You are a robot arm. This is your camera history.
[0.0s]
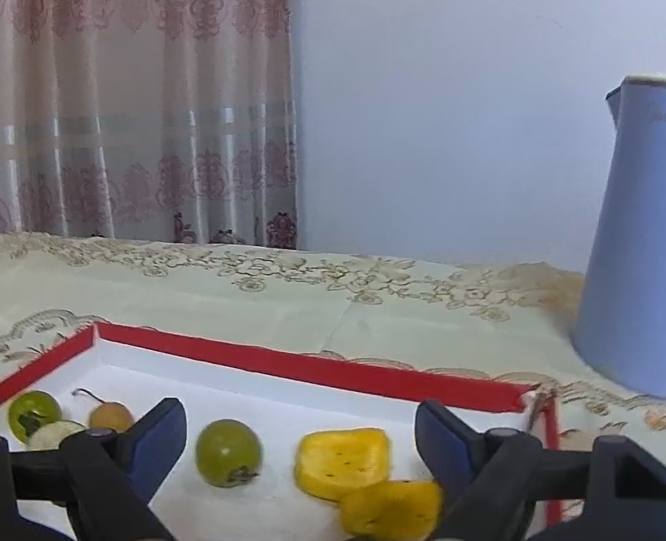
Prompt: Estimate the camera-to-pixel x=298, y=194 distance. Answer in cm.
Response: approximately 138.8 centimeters

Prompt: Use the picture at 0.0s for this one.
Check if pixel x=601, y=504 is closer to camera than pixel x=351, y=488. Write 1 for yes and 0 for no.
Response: 1

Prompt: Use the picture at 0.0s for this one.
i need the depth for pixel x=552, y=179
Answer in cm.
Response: approximately 99.4 centimeters

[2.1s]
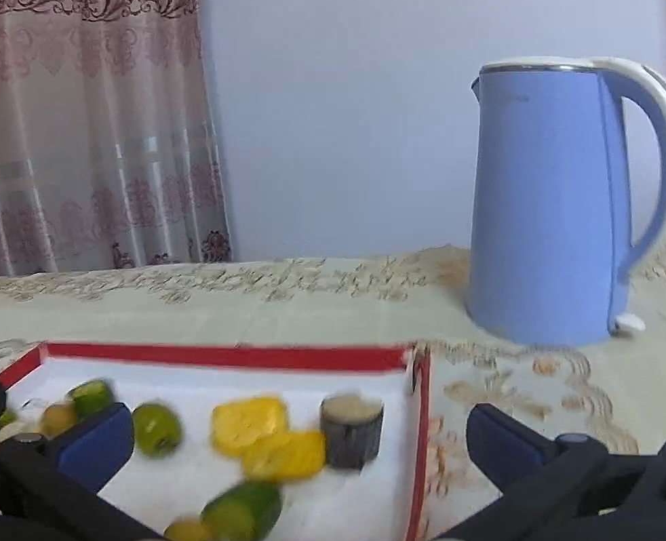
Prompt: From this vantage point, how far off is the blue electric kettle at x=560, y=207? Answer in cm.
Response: approximately 36.3 centimeters

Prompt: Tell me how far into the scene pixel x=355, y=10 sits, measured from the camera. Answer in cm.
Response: approximately 106.1 centimeters

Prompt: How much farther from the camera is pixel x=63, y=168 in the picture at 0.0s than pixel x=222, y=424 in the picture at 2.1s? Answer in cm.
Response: 67.5 centimeters

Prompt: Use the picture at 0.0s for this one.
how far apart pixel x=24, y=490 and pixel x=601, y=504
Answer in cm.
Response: approximately 9.9 centimeters

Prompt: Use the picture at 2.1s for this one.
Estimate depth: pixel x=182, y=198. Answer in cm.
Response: approximately 135.0 centimeters

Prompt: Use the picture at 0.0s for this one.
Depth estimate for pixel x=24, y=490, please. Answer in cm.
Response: approximately 7.5 centimeters

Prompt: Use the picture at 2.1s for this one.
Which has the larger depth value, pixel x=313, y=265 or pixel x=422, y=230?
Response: pixel x=422, y=230

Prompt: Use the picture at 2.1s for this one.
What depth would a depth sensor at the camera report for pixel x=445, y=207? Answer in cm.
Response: approximately 113.6 centimeters

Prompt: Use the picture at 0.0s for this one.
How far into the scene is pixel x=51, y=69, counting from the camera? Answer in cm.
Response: approximately 87.3 centimeters

